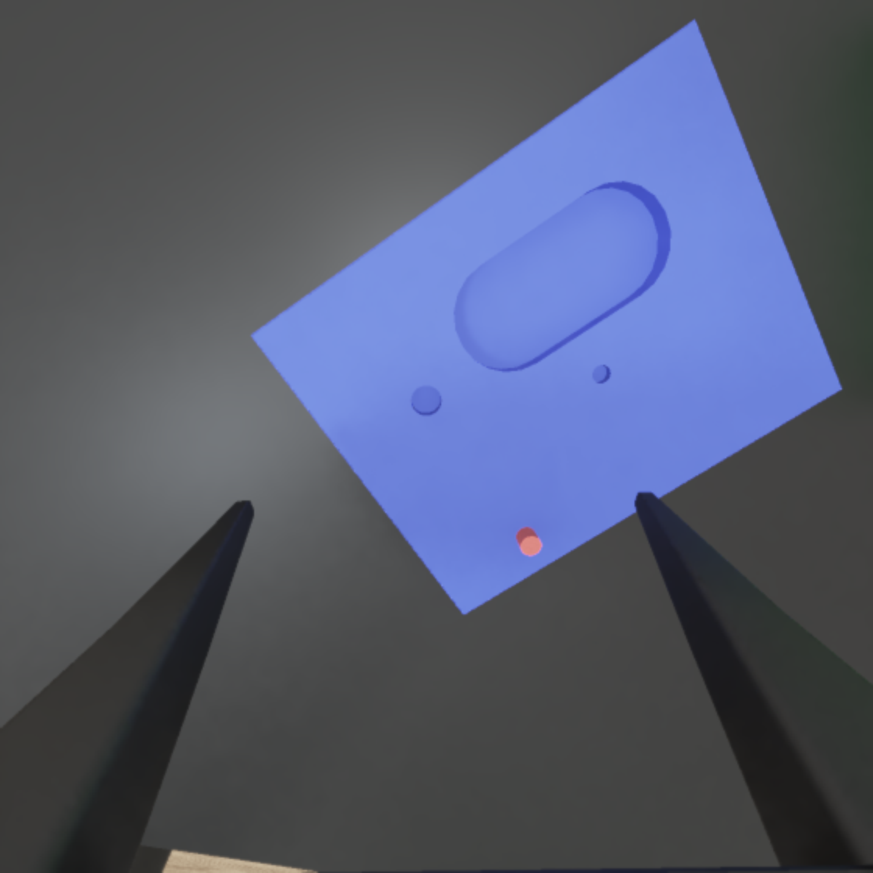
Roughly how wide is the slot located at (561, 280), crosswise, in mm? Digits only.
36
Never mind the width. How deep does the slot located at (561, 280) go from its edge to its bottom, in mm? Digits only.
8
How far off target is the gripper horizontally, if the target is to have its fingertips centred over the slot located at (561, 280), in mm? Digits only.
70
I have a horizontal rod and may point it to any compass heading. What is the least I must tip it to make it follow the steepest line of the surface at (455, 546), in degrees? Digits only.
0
